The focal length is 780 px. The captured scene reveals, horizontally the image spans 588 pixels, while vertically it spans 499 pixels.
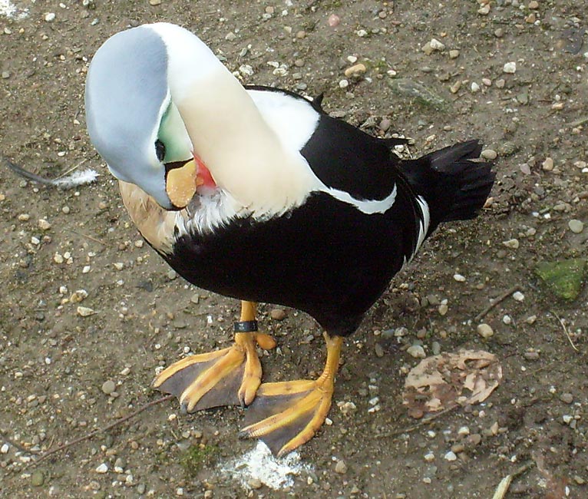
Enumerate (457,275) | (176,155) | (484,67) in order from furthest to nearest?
(484,67) → (457,275) → (176,155)

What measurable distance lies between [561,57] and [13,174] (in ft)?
8.16

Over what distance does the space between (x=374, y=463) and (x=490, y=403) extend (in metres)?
0.45

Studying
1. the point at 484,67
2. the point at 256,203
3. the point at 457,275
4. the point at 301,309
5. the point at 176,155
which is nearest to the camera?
the point at 176,155

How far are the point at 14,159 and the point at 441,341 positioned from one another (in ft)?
6.66

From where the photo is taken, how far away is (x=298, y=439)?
2.66 m

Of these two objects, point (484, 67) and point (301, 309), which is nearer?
point (301, 309)

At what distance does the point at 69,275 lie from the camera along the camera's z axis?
3.12 metres

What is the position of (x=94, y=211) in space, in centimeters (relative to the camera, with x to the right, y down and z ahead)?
(-85, -16, 332)

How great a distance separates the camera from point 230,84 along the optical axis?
69.4 inches

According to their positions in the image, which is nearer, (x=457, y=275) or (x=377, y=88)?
(x=457, y=275)

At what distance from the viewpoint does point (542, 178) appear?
3.16 metres

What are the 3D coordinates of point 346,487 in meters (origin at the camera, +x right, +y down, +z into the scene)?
(0.17, 0.78, 2.57)

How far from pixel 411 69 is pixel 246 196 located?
1.94m

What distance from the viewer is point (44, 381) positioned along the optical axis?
9.39ft

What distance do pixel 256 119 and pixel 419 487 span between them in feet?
4.50

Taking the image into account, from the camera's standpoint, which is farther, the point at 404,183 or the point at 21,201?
the point at 21,201

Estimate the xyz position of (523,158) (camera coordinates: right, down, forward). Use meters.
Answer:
(0.95, -0.38, 3.22)

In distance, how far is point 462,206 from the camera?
110 inches

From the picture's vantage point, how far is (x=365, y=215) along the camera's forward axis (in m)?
2.20

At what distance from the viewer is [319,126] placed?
215 centimetres

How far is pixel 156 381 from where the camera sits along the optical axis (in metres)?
2.83

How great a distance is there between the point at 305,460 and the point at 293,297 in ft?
2.21
